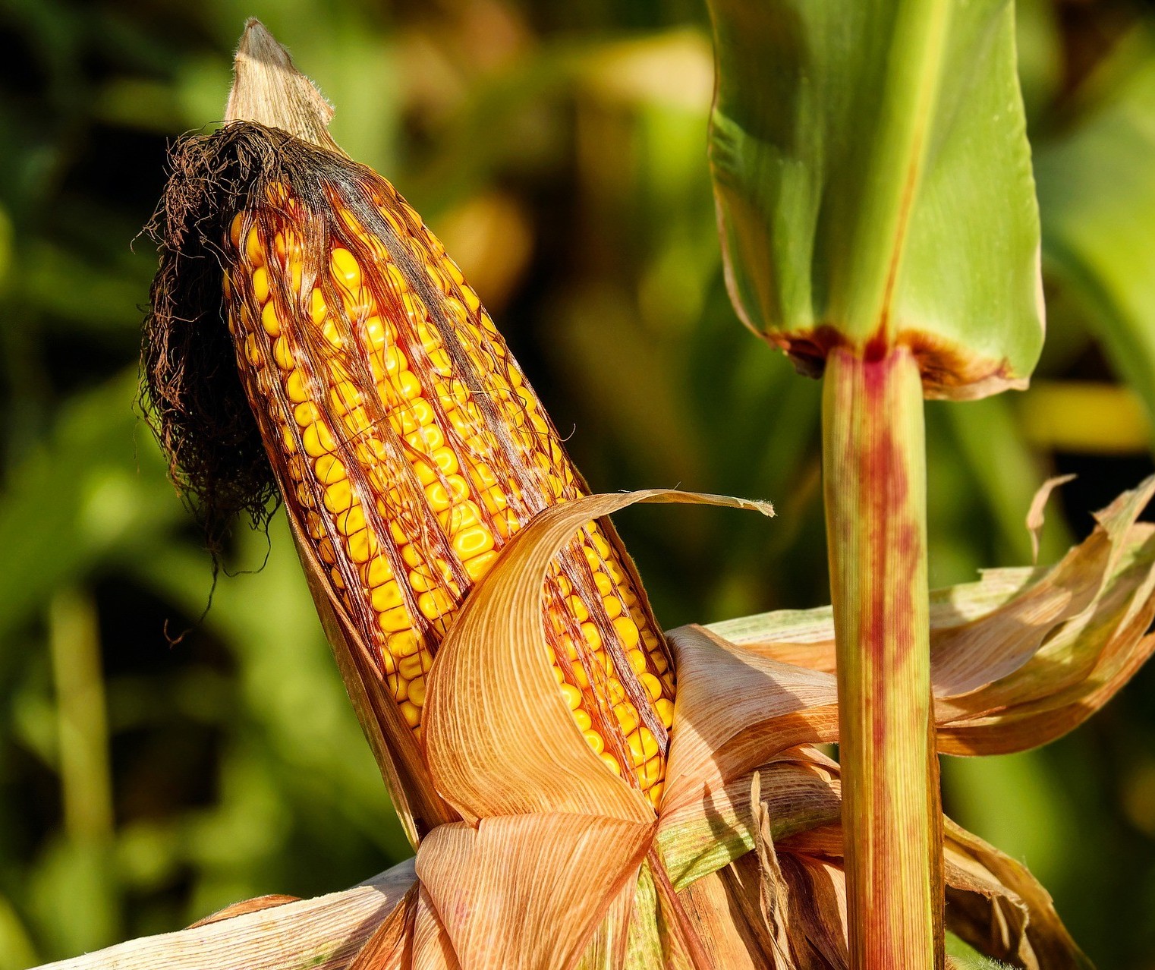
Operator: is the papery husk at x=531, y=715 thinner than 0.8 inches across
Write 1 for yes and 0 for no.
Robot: 0
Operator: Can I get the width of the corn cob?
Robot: ~2.0 inches
